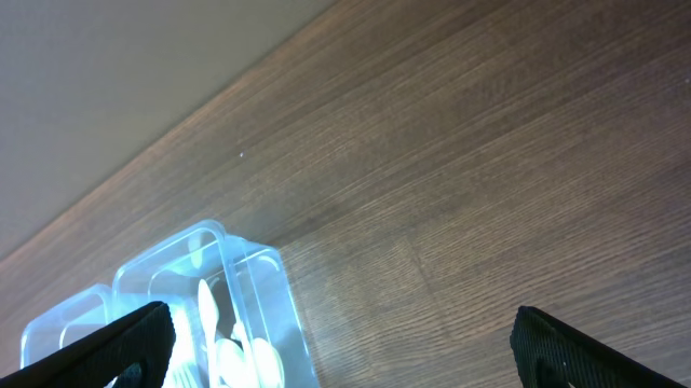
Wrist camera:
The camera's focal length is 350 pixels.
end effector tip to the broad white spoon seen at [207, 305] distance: 333 mm
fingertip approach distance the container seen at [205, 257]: 227 mm
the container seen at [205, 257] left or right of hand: left
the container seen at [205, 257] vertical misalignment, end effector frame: 139 mm down
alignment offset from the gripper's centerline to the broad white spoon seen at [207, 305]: 148 mm to the left, 199 mm down
